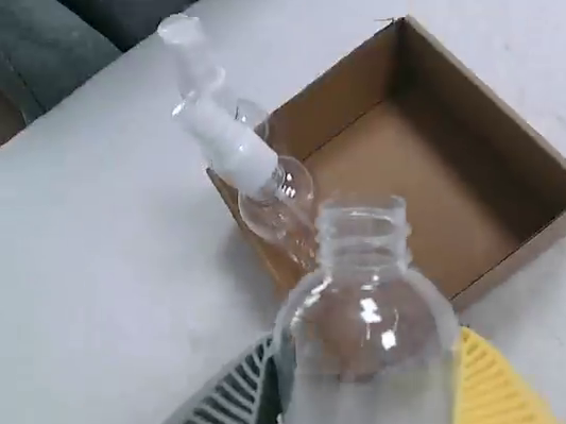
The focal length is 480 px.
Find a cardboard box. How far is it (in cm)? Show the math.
Position in the image: (424, 191)
Edges: (327, 72), (530, 259)
Apparent span = √((530 − 327)² + (259 − 72)²) = 276 px
Physical span ≈ 14.9 cm
Depth = focal length × physical span / apparent span = 480 × 14.9 / 276 = 25.9 cm
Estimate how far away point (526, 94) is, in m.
0.283
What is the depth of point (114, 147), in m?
0.338
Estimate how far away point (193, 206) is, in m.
0.316
